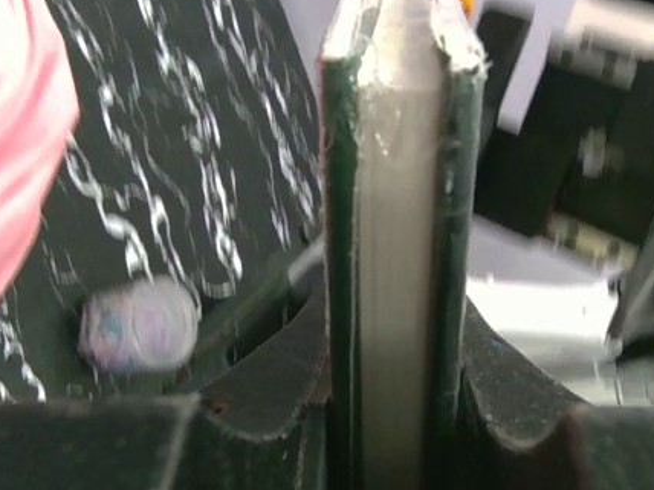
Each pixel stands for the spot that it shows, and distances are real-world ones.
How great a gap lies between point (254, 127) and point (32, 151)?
35.7 cm

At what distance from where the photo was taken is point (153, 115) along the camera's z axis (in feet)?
1.872

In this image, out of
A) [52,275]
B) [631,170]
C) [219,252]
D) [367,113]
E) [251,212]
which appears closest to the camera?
[367,113]

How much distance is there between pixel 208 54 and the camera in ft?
2.134

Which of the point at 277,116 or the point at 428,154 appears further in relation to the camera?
the point at 277,116

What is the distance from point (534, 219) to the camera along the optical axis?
296 mm

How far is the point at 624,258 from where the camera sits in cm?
28.4

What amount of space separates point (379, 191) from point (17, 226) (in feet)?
1.048

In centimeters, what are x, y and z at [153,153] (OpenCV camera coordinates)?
(-14.1, -7.7, 56.3)

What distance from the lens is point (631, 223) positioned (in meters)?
0.282

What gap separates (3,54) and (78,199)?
0.538 ft

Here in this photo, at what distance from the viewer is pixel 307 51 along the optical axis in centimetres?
82.2

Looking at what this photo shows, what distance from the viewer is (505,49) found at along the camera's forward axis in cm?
27.9

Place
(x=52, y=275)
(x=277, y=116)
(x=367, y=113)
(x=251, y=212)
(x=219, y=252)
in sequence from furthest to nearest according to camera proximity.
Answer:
(x=277, y=116)
(x=251, y=212)
(x=219, y=252)
(x=52, y=275)
(x=367, y=113)

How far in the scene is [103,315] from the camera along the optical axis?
1.510ft

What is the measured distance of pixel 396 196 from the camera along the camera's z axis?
0.212 ft

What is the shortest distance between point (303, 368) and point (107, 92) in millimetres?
489

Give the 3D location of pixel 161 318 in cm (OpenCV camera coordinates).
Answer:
(-11.0, 4.9, 46.6)

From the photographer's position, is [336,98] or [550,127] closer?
[336,98]

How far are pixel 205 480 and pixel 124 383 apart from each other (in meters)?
0.477

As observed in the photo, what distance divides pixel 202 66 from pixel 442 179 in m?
0.611

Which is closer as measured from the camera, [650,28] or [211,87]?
[650,28]

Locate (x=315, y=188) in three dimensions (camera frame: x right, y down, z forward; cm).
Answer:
(-1.1, -6.8, 78.9)
